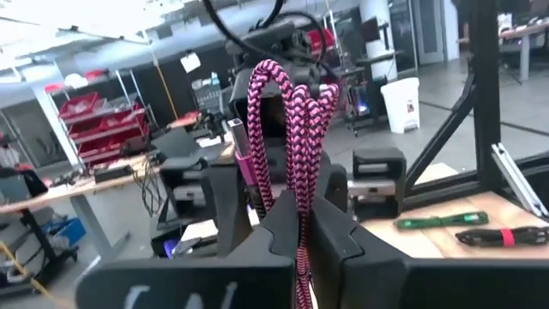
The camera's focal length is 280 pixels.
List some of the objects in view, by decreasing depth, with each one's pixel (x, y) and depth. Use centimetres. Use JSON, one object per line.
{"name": "red storage bin", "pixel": [86, 150], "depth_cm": 442.8}
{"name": "red storage bin", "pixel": [82, 130], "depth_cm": 437.4}
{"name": "red storage bin", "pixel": [124, 118], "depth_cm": 437.2}
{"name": "red storage bin", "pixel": [82, 105], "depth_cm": 435.1}
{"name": "black computer monitor", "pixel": [370, 28], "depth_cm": 379.4}
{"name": "white trash can", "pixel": [401, 97], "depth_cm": 345.8}
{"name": "blue crate", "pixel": [73, 229], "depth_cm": 283.3}
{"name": "green cable bundle", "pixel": [474, 218], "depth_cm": 52.4}
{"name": "black cable bundle", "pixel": [523, 235], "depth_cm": 44.8}

